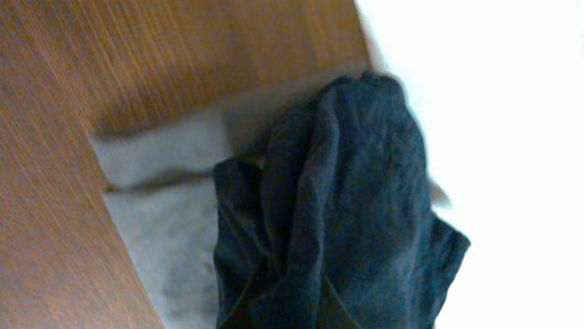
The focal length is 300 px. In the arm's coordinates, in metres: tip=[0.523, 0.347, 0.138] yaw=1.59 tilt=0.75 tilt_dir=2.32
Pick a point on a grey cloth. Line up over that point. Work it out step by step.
Grey cloth: pixel (157, 161)
Spot straight below the gripper: (175, 211)
Error right in the image ~ -0.016 m
Error up in the image ~ 0.036 m
Image right, in the arm's axes = (cos(yaw), sin(yaw)) = (cos(1.59), sin(1.59)) = (-0.019, 1.000)
Image up, in the arm's axes = (-sin(yaw), cos(yaw)) = (-1.000, -0.019)
Move = error right * image right + error up * image up = -0.016 * (-0.019, 1.000) + 0.036 * (-1.000, -0.019) = (-0.036, -0.017) m
New position = tip + move = (0.523, 0.347) + (-0.036, -0.017) = (0.487, 0.330) m
Length of the move = sqrt((-0.036)**2 + (-0.017)**2) = 0.040 m
Lined up to begin with (within 0.02 m)? 0.040 >= 0.02, so no
